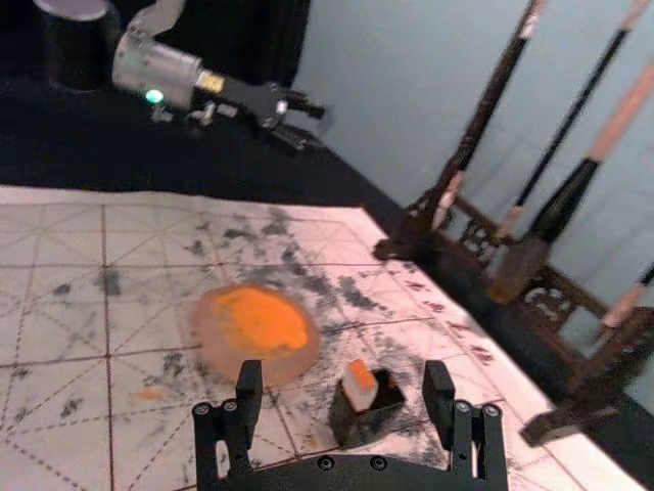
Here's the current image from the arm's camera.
Input: Depth of the spot at 87,411 from the viewer, in inches? Answer in a sentence.
Output: It's roughly 9.0in from the lens.
Input: In the actual world, the spot at 168,160 is how far from the spot at 512,271, in inches? Answer in a sentence.
Output: The distance is about 18.0in.
Input: Estimate depth: the spot at 474,88. Report lengths in inches. Answer in a sentence.
Output: It's about 22.5in away.
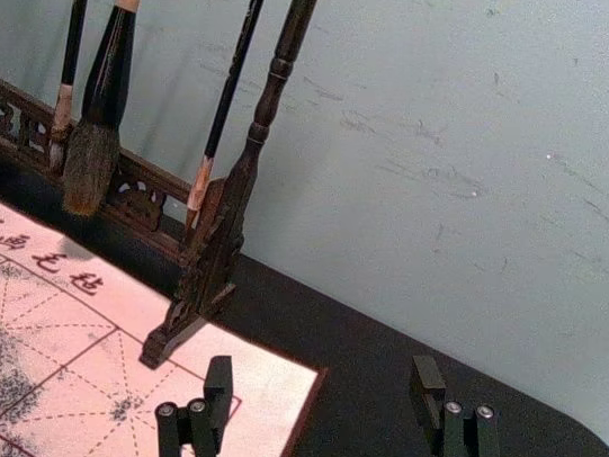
Input: Depth of the spot at 312,384 from the viewer, in inches? Answer in a sentence.
Output: It's roughly 13.0in from the lens.
Input: In the actual world, the spot at 109,319 is how far from the spot at 448,136, in inches? Answer in a sentence.
Output: The distance is about 12.0in.
Input: Estimate depth: the spot at 502,24. Report lengths in inches. Answer in a sentence.
Output: It's about 13.7in away.
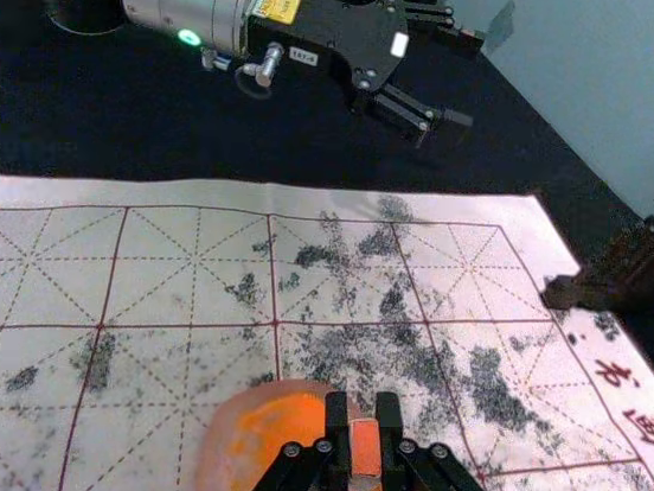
Input: Depth of the spot at 63,34 from the viewer, in inches? Answer in a sentence.
Output: It's roughly 20.6in from the lens.
Input: In the actual world, the spot at 519,212 is how far from the spot at 63,34, in inches? Answer in a sentence.
Output: The distance is about 20.4in.
Input: Estimate depth: the spot at 309,418. Report lengths in inches. Answer in a sentence.
Output: It's about 9.0in away.
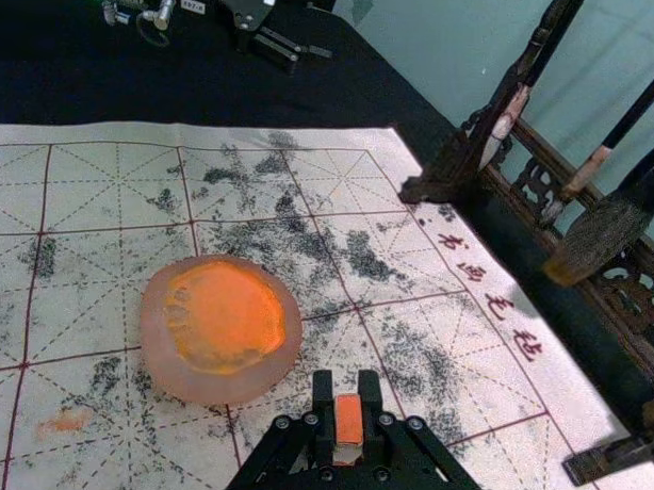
Input: Depth of the spot at 149,83 from the viewer, in inches? Answer in a sentence.
Output: It's roughly 17.6in from the lens.
Input: In the actual world, the spot at 256,266 is how far from the spot at 457,412, in inches? Answer in a sentence.
Output: The distance is about 6.2in.
Input: Estimate depth: the spot at 502,27. Report lengths in inches. Answer in a sentence.
Output: It's about 18.9in away.
